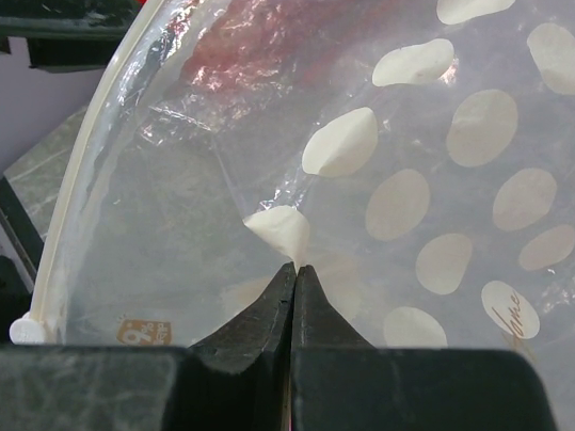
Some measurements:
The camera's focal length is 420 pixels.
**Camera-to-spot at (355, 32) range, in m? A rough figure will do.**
~0.18 meters

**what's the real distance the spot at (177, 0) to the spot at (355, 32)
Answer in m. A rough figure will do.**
~0.07 meters

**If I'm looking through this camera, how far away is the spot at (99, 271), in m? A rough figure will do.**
~0.18 meters

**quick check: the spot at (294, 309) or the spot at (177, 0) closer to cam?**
The spot at (294, 309)

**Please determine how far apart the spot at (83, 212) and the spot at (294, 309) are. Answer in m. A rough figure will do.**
~0.11 meters

